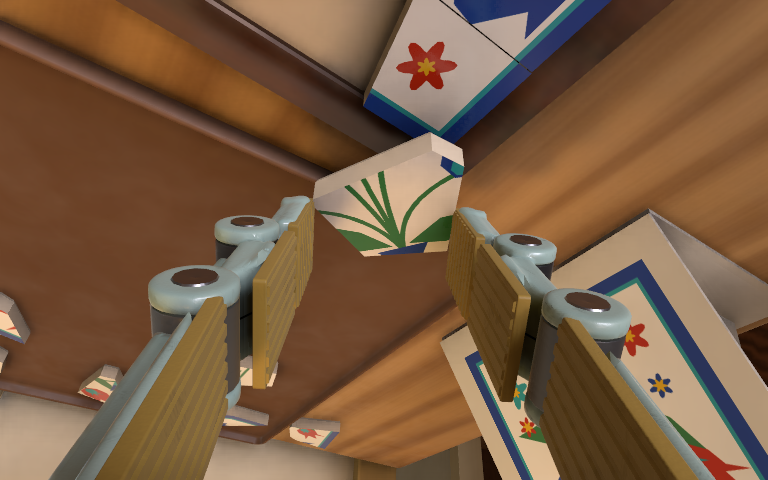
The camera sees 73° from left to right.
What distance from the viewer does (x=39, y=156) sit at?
0.28m

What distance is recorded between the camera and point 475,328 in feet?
0.57

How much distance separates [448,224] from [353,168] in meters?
0.05

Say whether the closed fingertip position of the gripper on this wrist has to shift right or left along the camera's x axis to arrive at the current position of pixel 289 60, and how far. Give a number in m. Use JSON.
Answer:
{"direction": "left", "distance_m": 0.038}

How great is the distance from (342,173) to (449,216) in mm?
49

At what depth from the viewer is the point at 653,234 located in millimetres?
292

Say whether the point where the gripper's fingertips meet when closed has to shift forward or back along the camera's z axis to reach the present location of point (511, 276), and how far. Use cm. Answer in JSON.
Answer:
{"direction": "back", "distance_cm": 5.4}

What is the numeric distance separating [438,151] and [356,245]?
6.4 cm

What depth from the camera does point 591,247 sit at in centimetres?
32.3

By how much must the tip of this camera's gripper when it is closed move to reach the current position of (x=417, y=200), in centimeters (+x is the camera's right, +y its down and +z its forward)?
(1.4, -2.3, 1.2)

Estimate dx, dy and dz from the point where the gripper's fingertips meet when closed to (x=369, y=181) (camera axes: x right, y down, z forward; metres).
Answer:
(-0.005, -0.030, 0.004)

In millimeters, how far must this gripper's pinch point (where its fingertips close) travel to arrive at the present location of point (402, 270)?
148

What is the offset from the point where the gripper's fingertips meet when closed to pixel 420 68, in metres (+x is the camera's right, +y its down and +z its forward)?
(0.015, -0.075, 0.004)

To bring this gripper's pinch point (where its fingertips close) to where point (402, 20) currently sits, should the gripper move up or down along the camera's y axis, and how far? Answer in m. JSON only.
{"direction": "up", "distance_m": 0.088}

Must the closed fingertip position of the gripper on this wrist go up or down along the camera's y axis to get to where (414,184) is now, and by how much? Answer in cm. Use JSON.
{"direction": "up", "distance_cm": 2.9}

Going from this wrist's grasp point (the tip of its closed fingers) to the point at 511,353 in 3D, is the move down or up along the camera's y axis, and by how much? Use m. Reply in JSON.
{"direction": "down", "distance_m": 0.023}

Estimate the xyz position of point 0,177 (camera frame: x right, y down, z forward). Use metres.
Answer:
(-0.216, -0.035, 0.291)

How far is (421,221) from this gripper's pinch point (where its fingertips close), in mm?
31

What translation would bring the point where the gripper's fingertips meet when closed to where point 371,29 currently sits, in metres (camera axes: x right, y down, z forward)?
(-0.005, -0.090, 0.005)

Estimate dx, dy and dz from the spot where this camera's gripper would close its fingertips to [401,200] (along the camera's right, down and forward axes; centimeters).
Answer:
(0.8, -2.3, 1.2)
